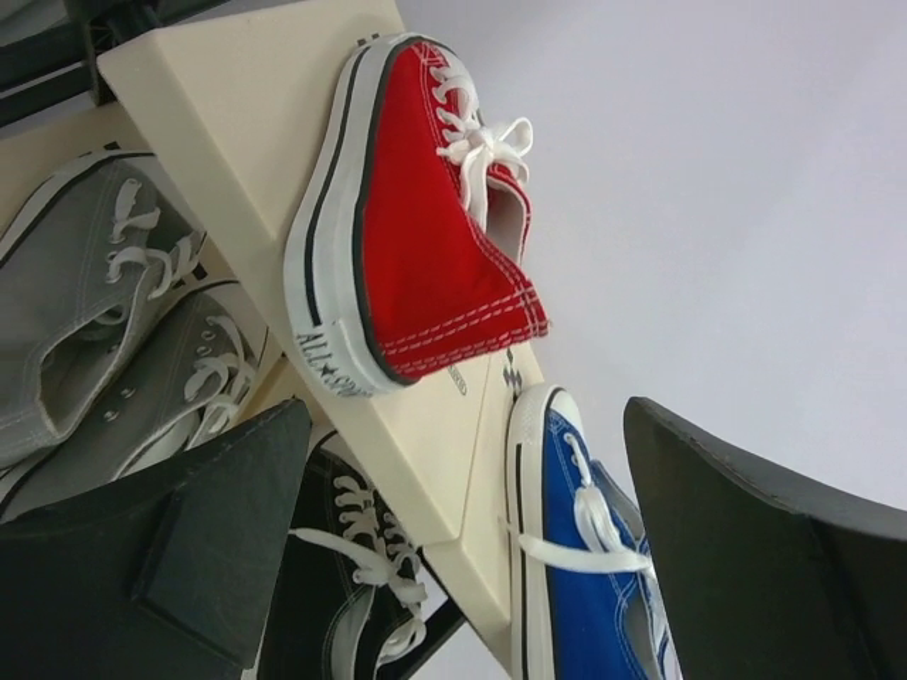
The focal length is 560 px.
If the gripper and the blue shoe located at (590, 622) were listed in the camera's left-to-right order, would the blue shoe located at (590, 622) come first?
no
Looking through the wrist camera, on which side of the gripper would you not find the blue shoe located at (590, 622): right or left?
left
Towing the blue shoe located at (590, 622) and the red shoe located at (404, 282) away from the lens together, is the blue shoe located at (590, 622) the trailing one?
no
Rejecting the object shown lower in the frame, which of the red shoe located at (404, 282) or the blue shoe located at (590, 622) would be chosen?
the red shoe
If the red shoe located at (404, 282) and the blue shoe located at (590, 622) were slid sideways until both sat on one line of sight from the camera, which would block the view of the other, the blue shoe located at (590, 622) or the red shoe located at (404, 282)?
the red shoe
